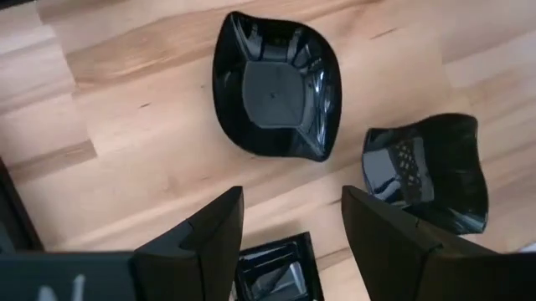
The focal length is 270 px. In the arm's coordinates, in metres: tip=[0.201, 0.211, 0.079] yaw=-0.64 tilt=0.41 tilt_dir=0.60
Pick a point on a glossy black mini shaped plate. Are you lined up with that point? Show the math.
Glossy black mini shaped plate: at (278, 90)
Where the gripper would land: (268, 183)
Offset right in the image ≈ 0.003 m
Offset up in the image ≈ 0.061 m
Image right, in the arm's axes = (cos(yaw), sin(yaw)) = (cos(-0.64), sin(-0.64)) = (0.802, -0.597)
Image up, in the arm's axes = (-sin(yaw), cos(yaw)) = (0.597, 0.802)
Move = offset right × image right + offset up × image up = 0.003 × (0.802, -0.597) + 0.061 × (0.597, 0.802) = (0.039, 0.047) m
Goal = tip + move = (0.201, 0.211) + (0.039, 0.047) = (0.240, 0.258) m
Distance to move = √(0.039² + 0.047²) = 0.061 m
Lined up (within 0.02 m)? 0.061 ≥ 0.02, so no
